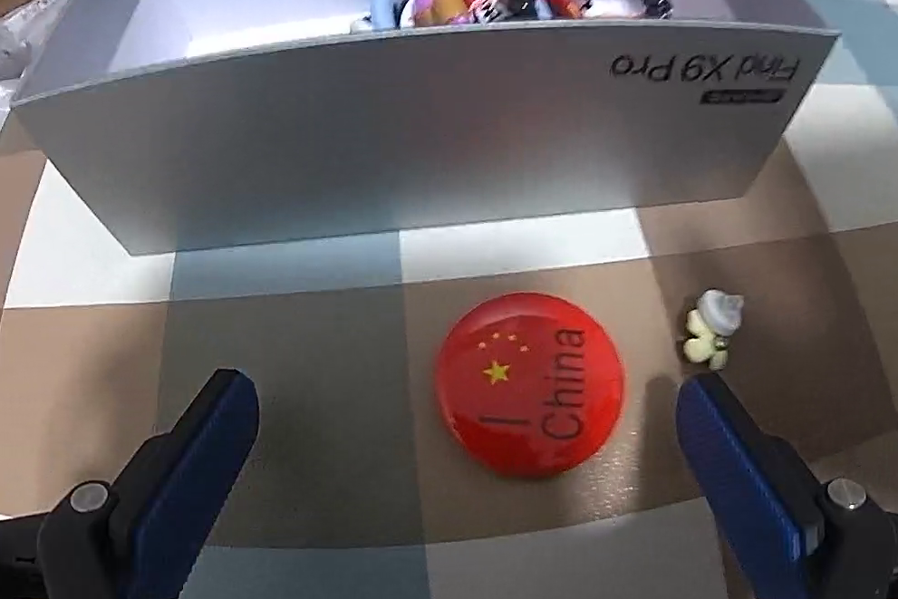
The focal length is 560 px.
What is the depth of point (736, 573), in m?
0.095
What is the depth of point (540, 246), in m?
0.139
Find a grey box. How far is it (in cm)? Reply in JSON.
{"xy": [206, 94], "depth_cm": 9.4}
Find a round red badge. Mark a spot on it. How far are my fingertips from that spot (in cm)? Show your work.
Where the fingertips would meet: pixel (462, 377), depth ≈ 13.1 cm
Round red badge: pixel (528, 372), depth ≈ 11.5 cm
Forward = object depth - fingertip depth = 11.5 - 13.1 = -1.6 cm
Right of the fingertips ≈ 1.4 cm
Down from the fingertips ≈ -0.5 cm
Distance = √(forward² + right² + down²) = √((-1.6)² + 1.4² + (-0.5)²) = 2.2 cm
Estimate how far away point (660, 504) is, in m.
0.105
